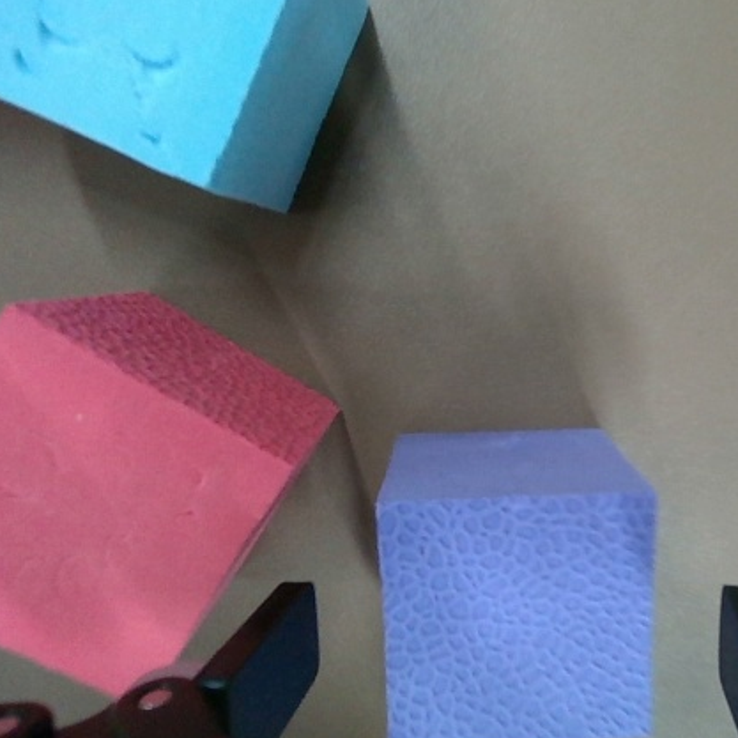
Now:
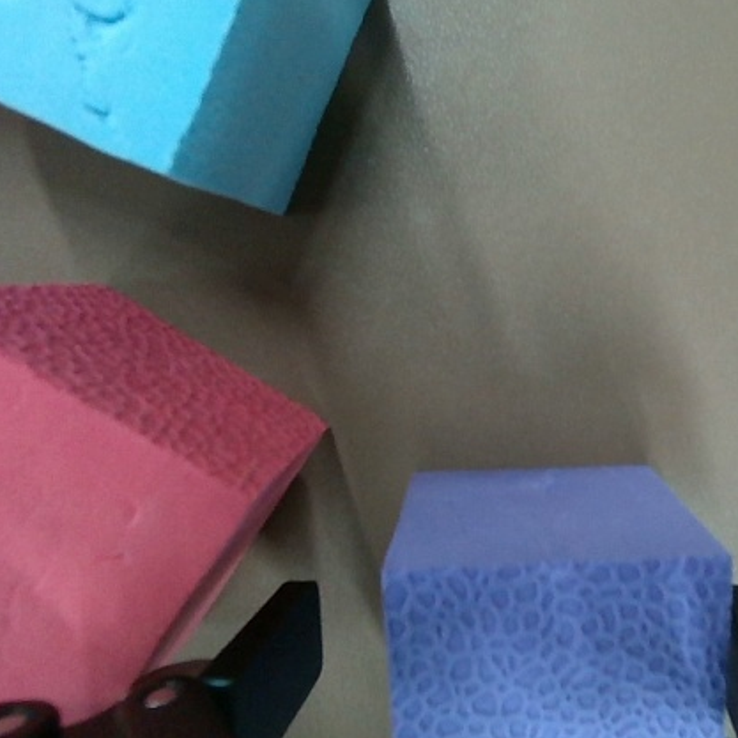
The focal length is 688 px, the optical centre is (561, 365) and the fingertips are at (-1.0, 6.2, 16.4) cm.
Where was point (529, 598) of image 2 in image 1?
[494, 525]
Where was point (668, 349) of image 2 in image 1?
[616, 329]
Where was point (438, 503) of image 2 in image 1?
[420, 456]
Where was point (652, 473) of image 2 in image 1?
[602, 434]
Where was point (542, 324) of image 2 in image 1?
[509, 308]
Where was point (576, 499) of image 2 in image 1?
[536, 453]
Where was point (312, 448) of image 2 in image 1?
[328, 427]
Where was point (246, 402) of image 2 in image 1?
[274, 390]
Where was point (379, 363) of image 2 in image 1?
[369, 341]
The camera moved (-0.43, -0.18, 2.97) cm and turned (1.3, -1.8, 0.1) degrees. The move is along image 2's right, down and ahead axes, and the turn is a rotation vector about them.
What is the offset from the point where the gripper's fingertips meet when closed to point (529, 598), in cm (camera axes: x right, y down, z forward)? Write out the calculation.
Same point in image 1: (494, 525)
Lens distortion: small
With the camera's turn undone = (494, 525) rotated by (-1.3, 1.8, -0.1) degrees = (516, 541)
Shift in y = 541 − 598 = -57 px
Pixels from centre = 541 − 365 = 176 px
Depth = (focal length × move down − pixels from centre × move ahead) / shift = (688 × (-0.18) − 176 × 2.97) / (-57) = (-123.84 − 522.72) / (-57) = -646.56 / (-57) = 11.3 cm
Right of the camera = (x − centre x) × depth / focal length = (529 − 561) × 11.3 / 688 = -0.5 cm
Down from the camera = (y − centre y) × depth / focal length = (598 − 365) × 11.3 / 688 = 3.8 cm
Offset = (right, down, depth) − fingertips = (-0.5, 3.8, 11.3) − (-1.0, 6.2, 16.4) = (0.5, -2.4, -5.1) cm
If I closed now, would that point be between the fingertips? no
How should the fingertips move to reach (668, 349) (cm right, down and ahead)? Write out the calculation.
Same point in image 1: (616, 329)
Lens distortion: small
With the camera's turn undone = (616, 329) rotated by (-1.3, 1.8, -0.1) degrees = (638, 344)
Shift in x = 638 − 668 = -30 px
Pixels from centre = 638 − 561 = 77 px
Depth = (focal length × move right − pixels from centre × move ahead) / shift = (688 × (-0.43) − 77 × 2.97) / (-30) = (-295.84 − 228.69) / (-30) = -524.53 / (-30) = 17.5 cm
Right of the camera = (x − centre x) × depth / focal length = (668 − 561) × 17.5 / 688 = 2.7 cm
Down from the camera = (y − centre y) × depth / focal length = (349 − 365) × 17.5 / 688 = -0.4 cm
Offset = (right, down, depth) − fingertips = (2.7, -0.4, 17.5) − (-1.0, 6.2, 16.4) = (3.7, -6.6, 1.1) cm
If I closed now, would that point be between the fingertips? no
